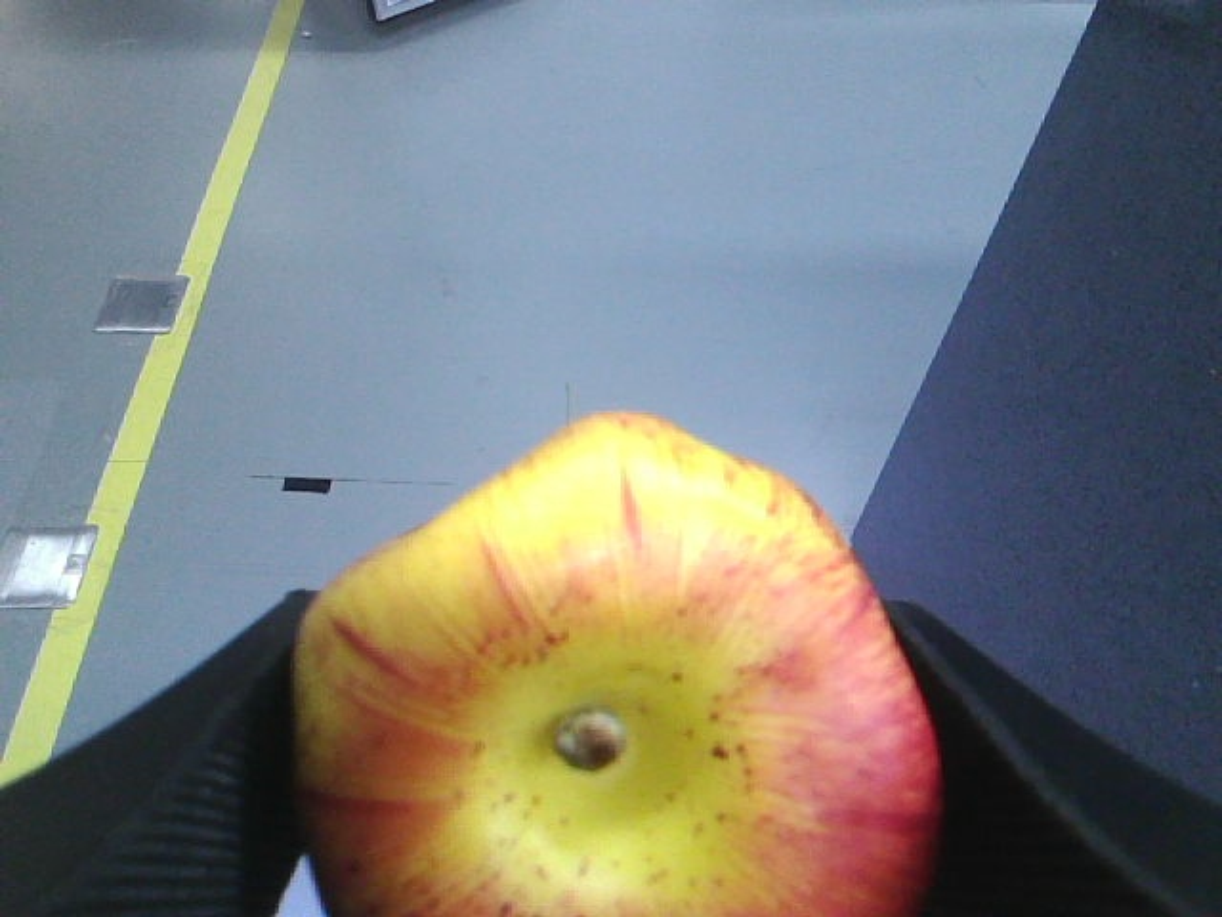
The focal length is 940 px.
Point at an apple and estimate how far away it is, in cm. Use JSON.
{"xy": [617, 688], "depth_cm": 9.5}
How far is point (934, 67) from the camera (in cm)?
177.1
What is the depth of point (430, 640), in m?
0.09
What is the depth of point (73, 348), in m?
1.42
